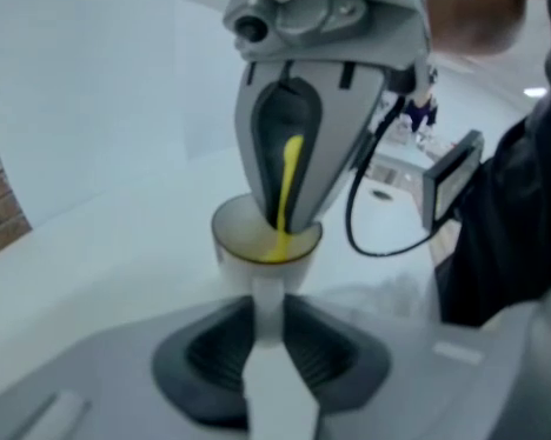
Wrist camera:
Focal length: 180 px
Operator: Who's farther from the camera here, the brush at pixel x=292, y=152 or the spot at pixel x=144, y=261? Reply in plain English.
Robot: Between the spot at pixel x=144, y=261 and the brush at pixel x=292, y=152, the one that lies farther from the camera is the spot at pixel x=144, y=261.
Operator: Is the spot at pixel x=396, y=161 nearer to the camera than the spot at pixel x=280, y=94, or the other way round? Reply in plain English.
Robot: Measured from the camera, the closer of the spot at pixel x=280, y=94 and the spot at pixel x=396, y=161 is the spot at pixel x=280, y=94.
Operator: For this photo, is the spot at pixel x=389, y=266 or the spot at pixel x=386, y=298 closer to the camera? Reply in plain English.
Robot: Of the spot at pixel x=386, y=298 and the spot at pixel x=389, y=266, the one nearer the lens is the spot at pixel x=386, y=298.
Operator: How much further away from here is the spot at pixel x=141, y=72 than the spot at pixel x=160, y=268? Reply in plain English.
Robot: With the spot at pixel x=160, y=268 set to zero depth, the spot at pixel x=141, y=72 sits at 70 mm.
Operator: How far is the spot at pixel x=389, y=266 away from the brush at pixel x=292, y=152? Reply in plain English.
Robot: Going straight from the spot at pixel x=389, y=266 to the brush at pixel x=292, y=152 covers 214 mm.
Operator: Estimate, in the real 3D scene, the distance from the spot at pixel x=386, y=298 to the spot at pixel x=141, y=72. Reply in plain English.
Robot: Between the spot at pixel x=386, y=298 and the spot at pixel x=141, y=72, the distance is 592 mm.
